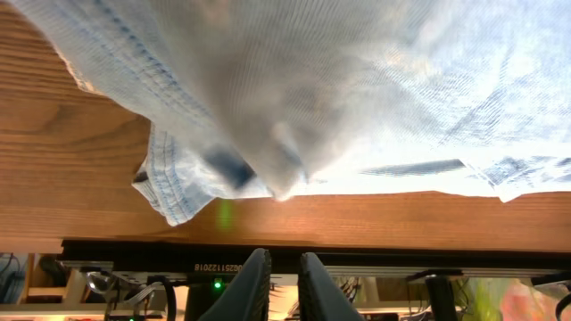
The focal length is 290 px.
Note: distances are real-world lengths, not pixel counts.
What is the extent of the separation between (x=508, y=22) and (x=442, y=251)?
310 mm

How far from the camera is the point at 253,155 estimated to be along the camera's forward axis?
0.105m

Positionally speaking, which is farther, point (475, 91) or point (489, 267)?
point (489, 267)

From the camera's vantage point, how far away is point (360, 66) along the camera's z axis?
81 millimetres

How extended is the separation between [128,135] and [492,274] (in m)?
0.419

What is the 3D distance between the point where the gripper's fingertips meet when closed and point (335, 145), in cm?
4.4

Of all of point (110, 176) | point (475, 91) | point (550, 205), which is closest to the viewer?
point (475, 91)

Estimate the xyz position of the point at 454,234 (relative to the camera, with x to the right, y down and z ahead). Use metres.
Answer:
(0.160, 0.070, 0.275)

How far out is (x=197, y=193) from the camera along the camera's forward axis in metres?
0.162

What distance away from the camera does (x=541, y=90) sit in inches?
3.34

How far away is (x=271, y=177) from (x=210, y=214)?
127mm

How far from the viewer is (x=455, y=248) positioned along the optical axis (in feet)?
1.039

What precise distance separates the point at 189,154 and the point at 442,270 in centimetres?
32.2

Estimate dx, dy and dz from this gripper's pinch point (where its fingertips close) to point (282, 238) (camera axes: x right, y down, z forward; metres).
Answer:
(-0.003, 0.040, 0.184)

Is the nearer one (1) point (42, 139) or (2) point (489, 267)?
(1) point (42, 139)

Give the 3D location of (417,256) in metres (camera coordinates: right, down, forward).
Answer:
(0.148, 0.108, 0.326)

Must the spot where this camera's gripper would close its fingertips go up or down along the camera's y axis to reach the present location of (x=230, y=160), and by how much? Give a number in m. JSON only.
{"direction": "up", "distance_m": 0.034}

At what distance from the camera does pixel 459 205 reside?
0.212 metres

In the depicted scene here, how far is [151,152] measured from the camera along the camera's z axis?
12.6cm

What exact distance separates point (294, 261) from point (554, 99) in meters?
0.253

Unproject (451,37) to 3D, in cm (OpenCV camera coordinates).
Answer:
(4.3, -3.3, 7.5)

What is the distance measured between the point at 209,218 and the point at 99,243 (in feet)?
0.464

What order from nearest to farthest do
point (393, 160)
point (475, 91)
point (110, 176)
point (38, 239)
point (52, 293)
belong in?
point (475, 91)
point (393, 160)
point (110, 176)
point (38, 239)
point (52, 293)

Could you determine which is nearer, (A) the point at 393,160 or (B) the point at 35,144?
(A) the point at 393,160

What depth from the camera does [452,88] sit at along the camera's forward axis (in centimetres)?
8.7

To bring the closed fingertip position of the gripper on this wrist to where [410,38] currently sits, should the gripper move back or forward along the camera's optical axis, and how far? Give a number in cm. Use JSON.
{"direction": "back", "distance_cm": 2.0}

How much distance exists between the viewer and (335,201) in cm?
20.4
